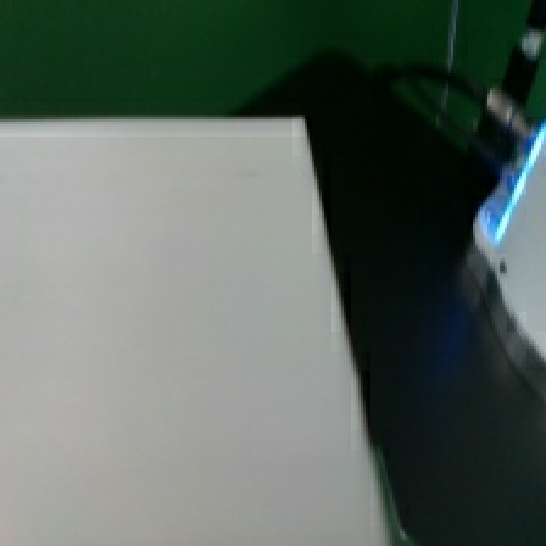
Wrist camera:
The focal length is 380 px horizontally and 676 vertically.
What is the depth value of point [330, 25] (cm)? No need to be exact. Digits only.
59
